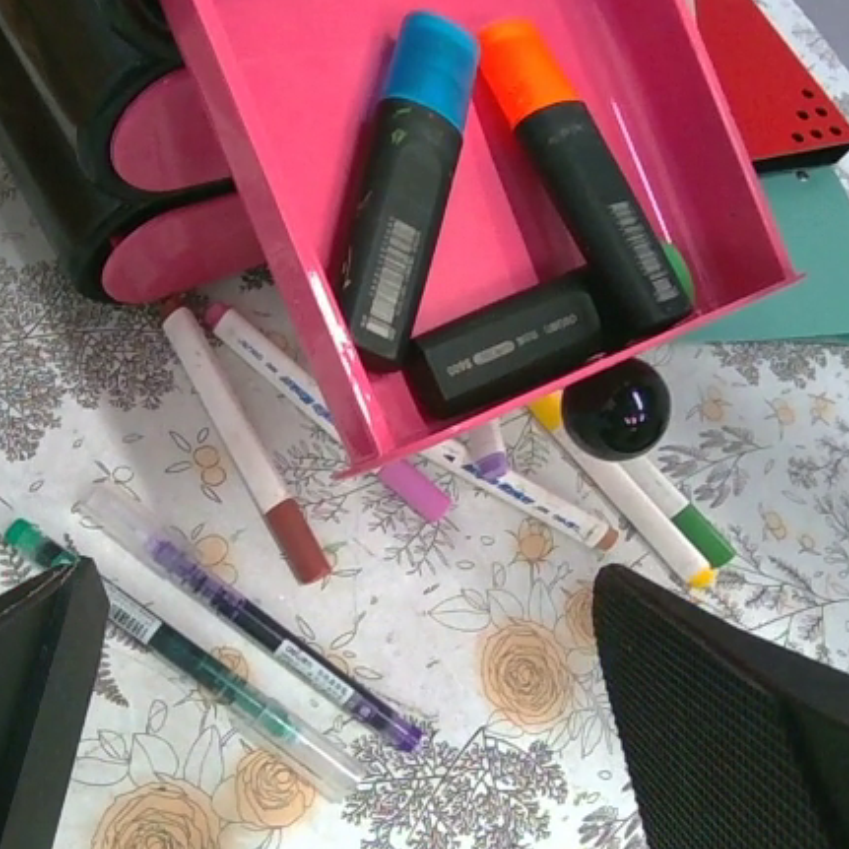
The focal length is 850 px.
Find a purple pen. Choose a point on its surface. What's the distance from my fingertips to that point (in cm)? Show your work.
Where the fingertips would meet: pixel (342, 573), depth ≈ 14.9 cm
Purple pen: pixel (115, 515), depth ≈ 29.0 cm
Ahead = object depth − fingertip depth = 29.0 − 14.9 = 14.1 cm
Right of the fingertips ≈ -8.0 cm
Down from the fingertips ≈ -0.2 cm
Total distance = √(ahead² + right² + down²) = √(14.1² + (-8.0)² + (-0.2)²) = 16.2 cm
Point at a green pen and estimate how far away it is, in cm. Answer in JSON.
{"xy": [272, 723], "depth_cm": 27.7}
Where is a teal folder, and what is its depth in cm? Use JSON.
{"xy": [840, 308], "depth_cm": 46.2}
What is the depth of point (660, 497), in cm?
37.0
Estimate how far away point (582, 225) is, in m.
0.246
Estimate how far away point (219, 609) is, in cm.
28.9
